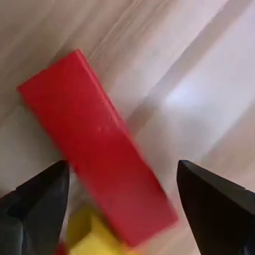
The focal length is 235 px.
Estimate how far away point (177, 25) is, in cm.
10.5
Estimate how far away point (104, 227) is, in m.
0.110
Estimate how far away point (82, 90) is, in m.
0.093
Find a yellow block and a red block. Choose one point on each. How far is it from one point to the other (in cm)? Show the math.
Yellow block: pixel (97, 238), depth ≈ 9.8 cm
Red block: pixel (95, 188), depth ≈ 10.2 cm
Offset across the image ≈ 2.0 cm
Depth offset = 10.2 - 9.8 = 0.4 cm
Straight-line distance = √(offset across the image² + depth offset²) = √(2.0² + 0.4²) = 2.0 cm
